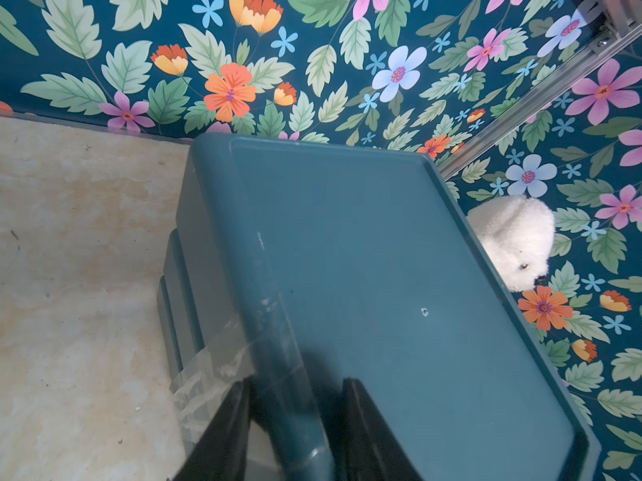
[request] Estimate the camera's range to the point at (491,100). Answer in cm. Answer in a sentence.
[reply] The range from the camera to the point at (491,100) is 58.7 cm.
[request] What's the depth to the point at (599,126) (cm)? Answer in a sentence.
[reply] Relative to the camera, the point at (599,126) sits at a depth of 55.1 cm.
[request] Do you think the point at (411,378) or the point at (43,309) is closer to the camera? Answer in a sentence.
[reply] When the point at (411,378) and the point at (43,309) are compared by distance to the camera, the closer is the point at (411,378).
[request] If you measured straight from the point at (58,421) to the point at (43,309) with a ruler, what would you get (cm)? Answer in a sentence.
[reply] The real-world distance between the point at (58,421) and the point at (43,309) is approximately 8.3 cm.
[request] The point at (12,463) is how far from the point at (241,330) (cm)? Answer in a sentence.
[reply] Going straight from the point at (241,330) to the point at (12,463) covers 23.1 cm.
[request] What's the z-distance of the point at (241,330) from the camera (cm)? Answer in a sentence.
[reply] The point at (241,330) has a depth from the camera of 9.0 cm.
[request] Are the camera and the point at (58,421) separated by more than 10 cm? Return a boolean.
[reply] True
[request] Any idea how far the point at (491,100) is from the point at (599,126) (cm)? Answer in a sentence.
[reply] The point at (599,126) lies at a distance from the point at (491,100) of about 18.9 cm.
